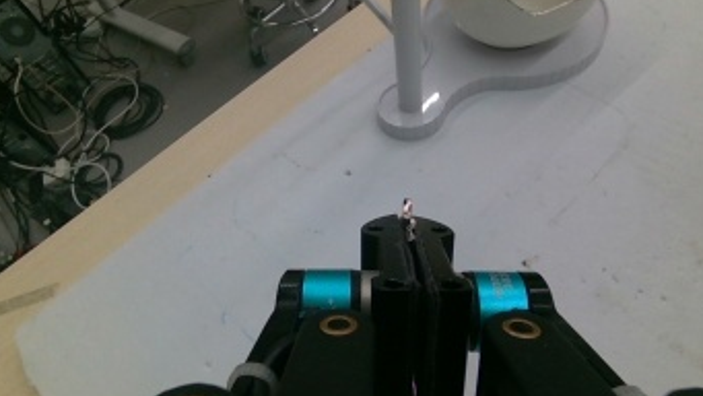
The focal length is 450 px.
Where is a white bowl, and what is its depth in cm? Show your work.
Position in the image: (508, 15)
Edge pixels: (452, 16), (582, 16)
Size in the image = 582 - 452 = 130 px
Physical size ≈ 10.1 cm
Depth = focal length * physical size / size in the image = 450 * 10.1 / 130 = 35.0 cm
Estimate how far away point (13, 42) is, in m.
1.25
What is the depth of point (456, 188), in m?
0.35
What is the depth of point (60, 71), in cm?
136.8
